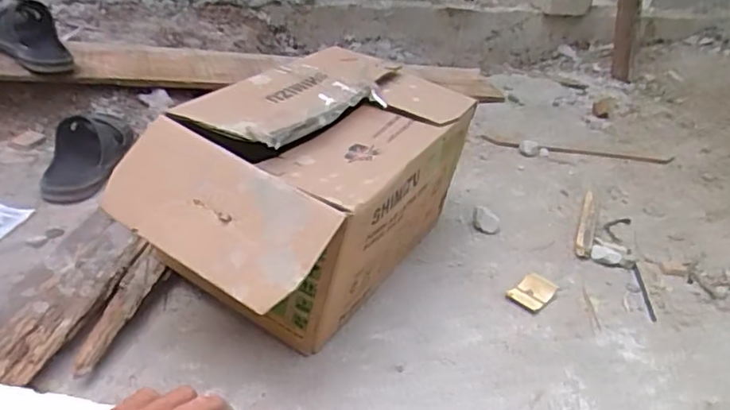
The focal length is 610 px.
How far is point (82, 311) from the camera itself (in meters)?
0.753

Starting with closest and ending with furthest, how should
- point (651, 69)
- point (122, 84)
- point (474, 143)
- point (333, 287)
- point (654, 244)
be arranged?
point (333, 287) < point (654, 244) < point (122, 84) < point (474, 143) < point (651, 69)

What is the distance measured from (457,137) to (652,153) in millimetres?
754

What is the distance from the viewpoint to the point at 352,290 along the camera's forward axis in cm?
78.2

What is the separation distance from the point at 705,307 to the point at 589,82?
1.088 m

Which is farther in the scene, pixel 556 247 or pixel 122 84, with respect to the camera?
pixel 122 84

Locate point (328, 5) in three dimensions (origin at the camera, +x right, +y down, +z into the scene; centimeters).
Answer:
(-10.8, -58.3, 179.9)

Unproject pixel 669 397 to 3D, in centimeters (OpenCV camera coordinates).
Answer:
(39.6, 25.1, 80.0)

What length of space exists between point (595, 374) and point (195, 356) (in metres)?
0.524

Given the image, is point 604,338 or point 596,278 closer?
point 604,338

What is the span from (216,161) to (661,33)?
2073 millimetres

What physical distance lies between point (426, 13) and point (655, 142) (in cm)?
79.0

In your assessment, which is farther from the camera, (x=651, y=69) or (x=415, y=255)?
(x=651, y=69)

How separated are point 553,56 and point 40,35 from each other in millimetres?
1582

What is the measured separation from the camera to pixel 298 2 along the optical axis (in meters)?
1.762

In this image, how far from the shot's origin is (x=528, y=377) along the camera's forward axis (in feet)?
2.637

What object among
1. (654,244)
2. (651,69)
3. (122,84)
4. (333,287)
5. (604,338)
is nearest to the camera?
(333,287)

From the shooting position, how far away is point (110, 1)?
1582 mm

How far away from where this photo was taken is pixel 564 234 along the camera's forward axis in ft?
3.619

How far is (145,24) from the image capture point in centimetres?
151.1

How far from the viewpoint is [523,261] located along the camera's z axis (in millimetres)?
1025

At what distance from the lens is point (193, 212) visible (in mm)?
681

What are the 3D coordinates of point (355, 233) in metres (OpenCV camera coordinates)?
(-0.011, 0.032, 0.698)
